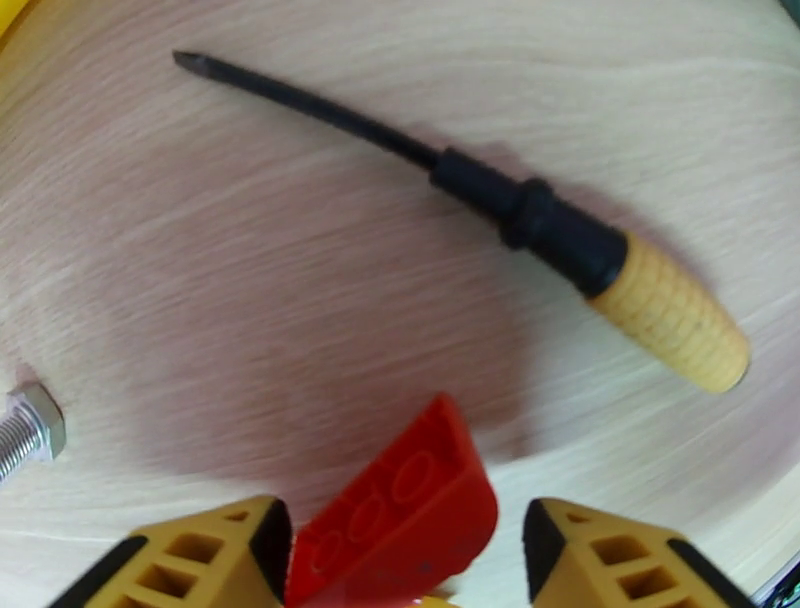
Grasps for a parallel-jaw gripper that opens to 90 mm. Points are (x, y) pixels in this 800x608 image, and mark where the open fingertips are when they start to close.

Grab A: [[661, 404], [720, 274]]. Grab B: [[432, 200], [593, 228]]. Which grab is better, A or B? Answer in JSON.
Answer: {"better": "A", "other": "too_narrow"}

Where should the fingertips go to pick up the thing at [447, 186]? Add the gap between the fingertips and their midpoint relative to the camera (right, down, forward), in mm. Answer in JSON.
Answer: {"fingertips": [[476, 290], [557, 142]], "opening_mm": 37, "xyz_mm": [24, -20, 84]}

